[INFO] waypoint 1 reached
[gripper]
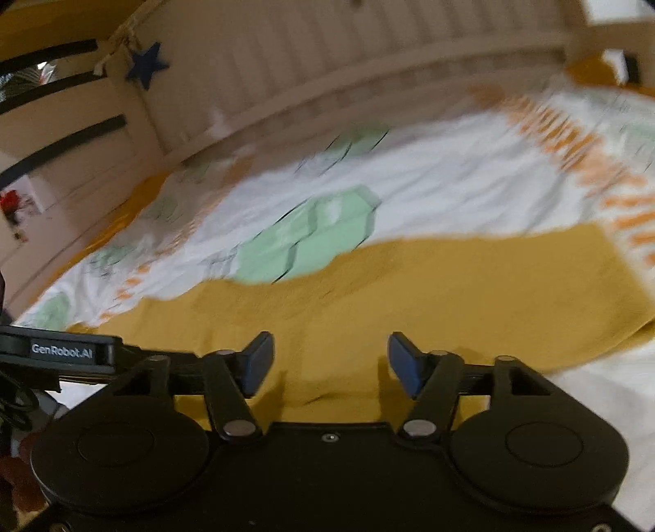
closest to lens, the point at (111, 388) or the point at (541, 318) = The point at (111, 388)
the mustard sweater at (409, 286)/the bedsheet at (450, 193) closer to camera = The mustard sweater
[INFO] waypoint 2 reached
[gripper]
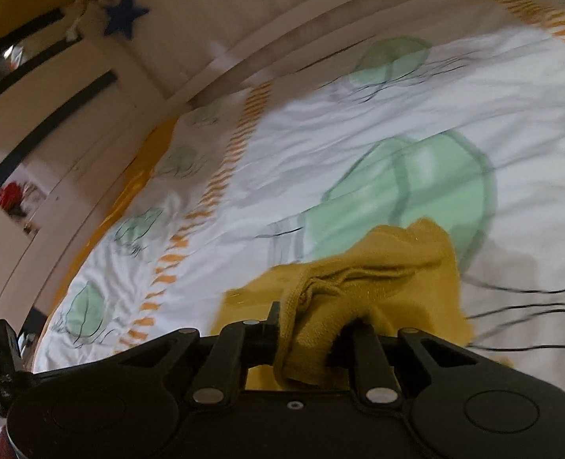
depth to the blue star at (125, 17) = 88.1 centimetres
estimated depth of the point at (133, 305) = 54.9 centimetres
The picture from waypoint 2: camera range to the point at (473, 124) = 28.7 centimetres
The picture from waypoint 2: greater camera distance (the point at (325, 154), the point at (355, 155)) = The point at (325, 154)
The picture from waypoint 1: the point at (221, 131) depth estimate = 113.4 centimetres
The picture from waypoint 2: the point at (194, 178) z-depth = 76.7 centimetres
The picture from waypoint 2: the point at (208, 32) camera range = 93.7 centimetres
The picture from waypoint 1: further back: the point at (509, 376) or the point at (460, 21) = The point at (460, 21)
